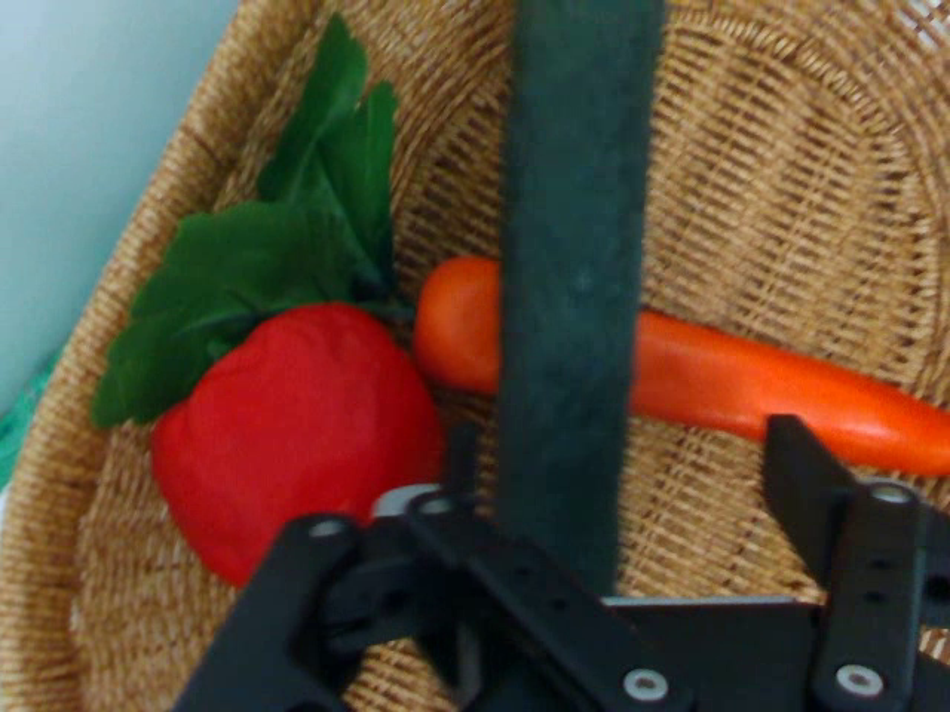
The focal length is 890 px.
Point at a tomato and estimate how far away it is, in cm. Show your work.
Position in the image: (299, 429)
Opposite edges: (166, 501), (414, 366)
Size in pixels = √((414 - 166)² + (501 - 366)²) = 282 px
True size ≈ 7.4 cm
Depth = focal length · true size / size in pixels = 890 · 7.4 / 282 = 23.4 cm
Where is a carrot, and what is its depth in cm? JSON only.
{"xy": [742, 378], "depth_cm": 25.4}
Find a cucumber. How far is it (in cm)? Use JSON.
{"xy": [573, 298], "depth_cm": 20.7}
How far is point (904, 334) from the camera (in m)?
0.272
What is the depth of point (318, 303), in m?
0.264
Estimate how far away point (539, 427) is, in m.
0.214
